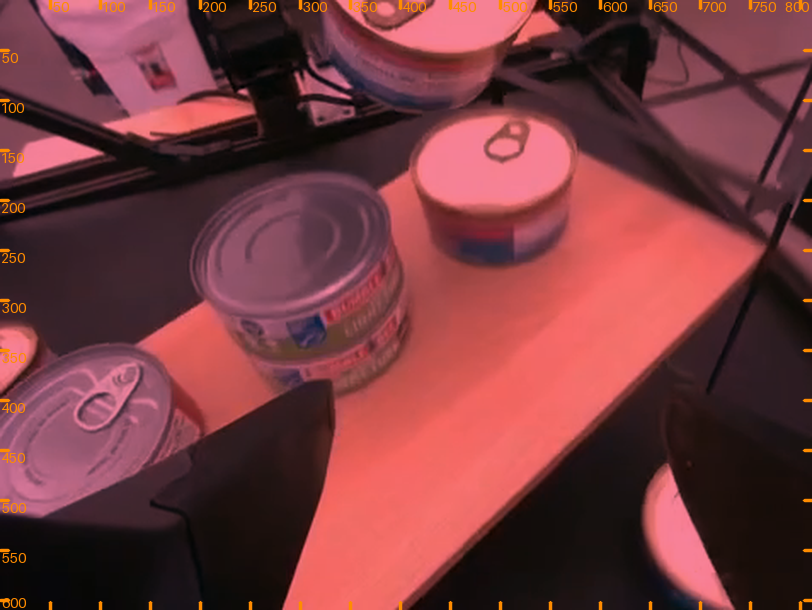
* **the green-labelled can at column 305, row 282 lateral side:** left
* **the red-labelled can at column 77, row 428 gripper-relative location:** left by 16.6cm, down by 6.9cm, forward by 9.8cm
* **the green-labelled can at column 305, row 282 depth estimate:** 21.3cm
